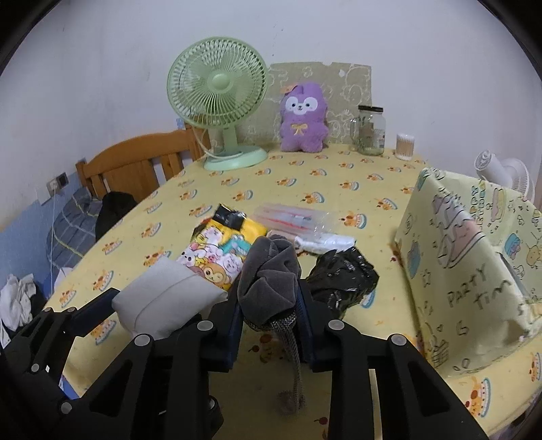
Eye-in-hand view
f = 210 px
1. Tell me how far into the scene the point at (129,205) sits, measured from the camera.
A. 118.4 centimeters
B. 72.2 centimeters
B. 72.2 centimeters
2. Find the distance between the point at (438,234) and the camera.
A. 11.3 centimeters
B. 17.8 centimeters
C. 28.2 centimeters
A. 11.3 centimeters
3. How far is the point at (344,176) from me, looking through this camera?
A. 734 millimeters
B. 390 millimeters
B. 390 millimeters
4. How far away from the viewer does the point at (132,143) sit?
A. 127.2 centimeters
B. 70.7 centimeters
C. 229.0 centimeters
B. 70.7 centimeters
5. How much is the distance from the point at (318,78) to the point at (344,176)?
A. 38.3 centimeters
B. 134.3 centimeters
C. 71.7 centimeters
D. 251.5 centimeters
A. 38.3 centimeters
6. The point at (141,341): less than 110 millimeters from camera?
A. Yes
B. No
A. Yes
